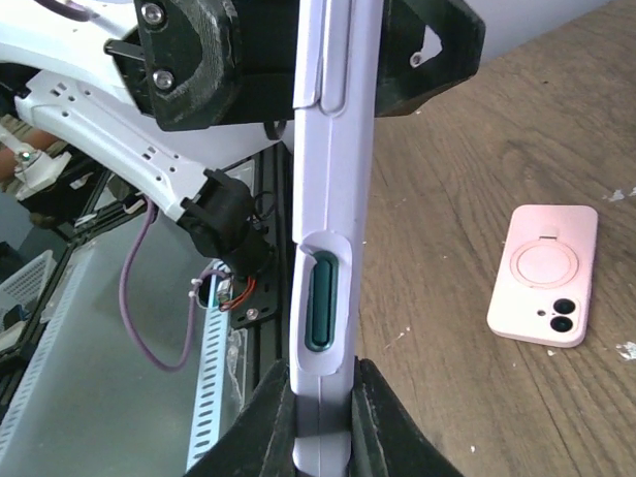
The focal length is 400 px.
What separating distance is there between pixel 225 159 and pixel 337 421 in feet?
2.56

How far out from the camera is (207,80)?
0.14 metres

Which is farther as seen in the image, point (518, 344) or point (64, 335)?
point (64, 335)

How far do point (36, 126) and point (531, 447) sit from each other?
530 mm

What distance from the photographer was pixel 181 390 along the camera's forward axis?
0.49 m

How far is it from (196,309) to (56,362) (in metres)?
0.28

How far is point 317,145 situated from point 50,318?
2.853ft

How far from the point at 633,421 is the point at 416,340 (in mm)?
172

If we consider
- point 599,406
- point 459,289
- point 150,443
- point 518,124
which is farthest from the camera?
point 518,124

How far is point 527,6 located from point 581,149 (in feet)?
1.14

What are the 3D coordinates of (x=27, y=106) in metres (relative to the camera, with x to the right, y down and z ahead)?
(-0.281, -0.128, 0.385)

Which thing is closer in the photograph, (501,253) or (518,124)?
(501,253)

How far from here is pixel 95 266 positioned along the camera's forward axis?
80.4 centimetres

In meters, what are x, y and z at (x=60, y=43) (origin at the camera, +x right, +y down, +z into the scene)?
(-0.196, -0.148, 0.303)

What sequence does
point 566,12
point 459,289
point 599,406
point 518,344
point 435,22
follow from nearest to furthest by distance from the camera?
point 435,22 → point 599,406 → point 518,344 → point 459,289 → point 566,12

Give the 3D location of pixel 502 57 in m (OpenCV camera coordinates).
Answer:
(0.292, -0.287, 0.632)

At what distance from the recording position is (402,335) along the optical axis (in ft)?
1.33

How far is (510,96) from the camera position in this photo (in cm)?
56.3

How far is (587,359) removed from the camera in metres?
0.32

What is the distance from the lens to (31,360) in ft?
2.25

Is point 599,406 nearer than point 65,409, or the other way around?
point 599,406

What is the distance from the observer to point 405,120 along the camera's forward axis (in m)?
0.64

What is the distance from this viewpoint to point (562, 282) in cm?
35.4
